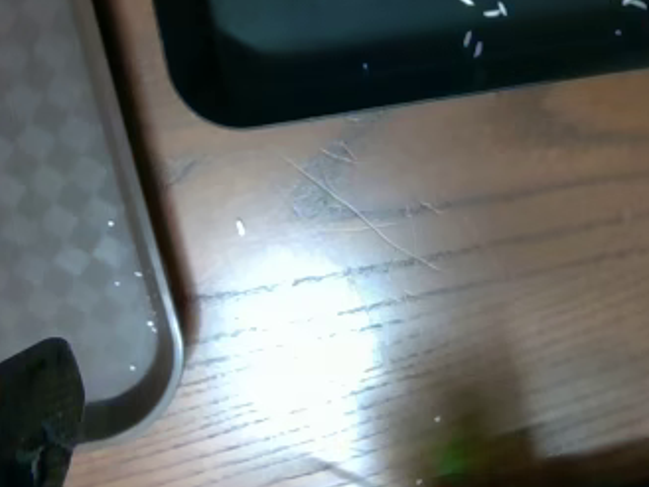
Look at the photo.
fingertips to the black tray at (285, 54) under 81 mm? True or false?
false
